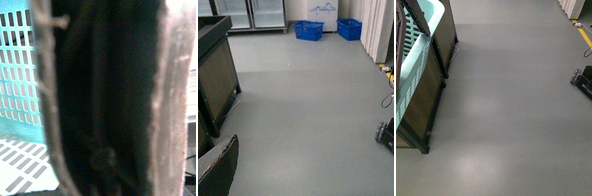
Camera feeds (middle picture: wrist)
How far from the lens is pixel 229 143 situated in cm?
9.1

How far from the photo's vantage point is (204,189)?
74 millimetres

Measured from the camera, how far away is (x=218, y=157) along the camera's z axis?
3.23 inches

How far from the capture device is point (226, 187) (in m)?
0.090

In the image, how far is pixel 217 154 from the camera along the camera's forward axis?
83mm

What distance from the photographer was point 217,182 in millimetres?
82
